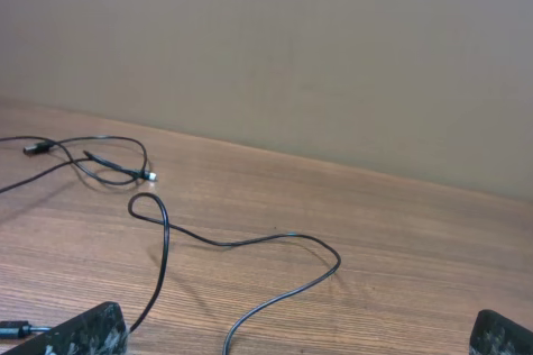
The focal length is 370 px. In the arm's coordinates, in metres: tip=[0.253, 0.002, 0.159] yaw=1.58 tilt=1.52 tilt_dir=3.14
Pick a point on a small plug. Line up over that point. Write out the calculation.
Small plug: at (0, 329)
Going straight down, the gripper lands: below the picture
Offset right in the picture ≈ -0.177 m
Offset up in the picture ≈ 0.103 m
Picture right, in the arm's axes = (cos(yaw), sin(yaw)) = (cos(1.58), sin(1.58)) = (-0.009, 1.000)
Picture up, in the arm's axes = (-sin(yaw), cos(yaw)) = (-1.000, -0.009)
Move = offset right · picture right + offset up · picture up = -0.177 · (-0.009, 1.000) + 0.103 · (-1.000, -0.009) = (-0.101, -0.178) m
Goal = tip + move = (0.253, 0.002) + (-0.101, -0.178) = (0.152, -0.176) m
Distance to move = √((-0.101)² + (-0.178)²) = 0.205 m
Already lined up (within 0.02 m)? 0.205 ≥ 0.02, so no
